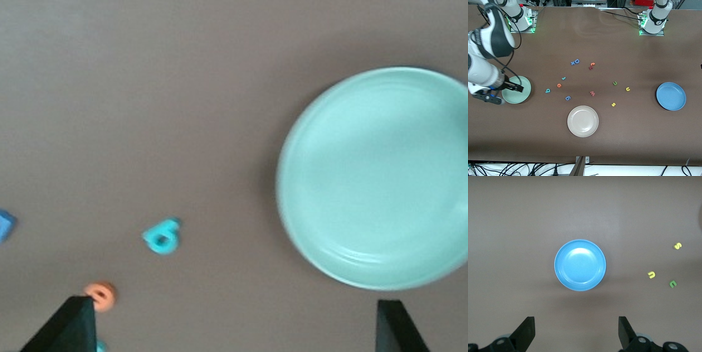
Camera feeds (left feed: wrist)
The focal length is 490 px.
### How much is the distance from the point at (389,284) to the green plate at (393,178)?
9.7 cm

### How much is the distance from the point at (247,285) to the point at (330,205)?
11.1 cm

### How much is the distance from the point at (451,43) to the point at (210,35)?
20.5 cm

